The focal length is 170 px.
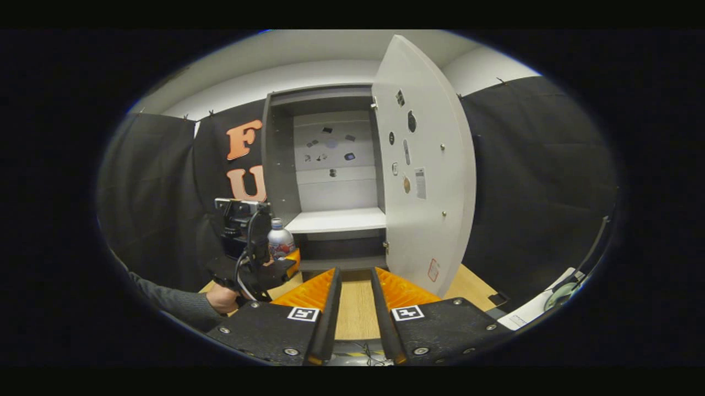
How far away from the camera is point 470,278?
494mm

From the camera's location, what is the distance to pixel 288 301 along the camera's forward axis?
86 millimetres

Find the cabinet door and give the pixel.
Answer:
[424,171]

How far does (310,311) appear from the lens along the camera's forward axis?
2.74 inches

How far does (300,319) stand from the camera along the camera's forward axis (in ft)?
0.201

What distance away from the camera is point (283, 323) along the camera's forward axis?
5.5 centimetres

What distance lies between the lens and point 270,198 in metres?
0.503

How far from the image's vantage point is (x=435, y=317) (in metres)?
0.055
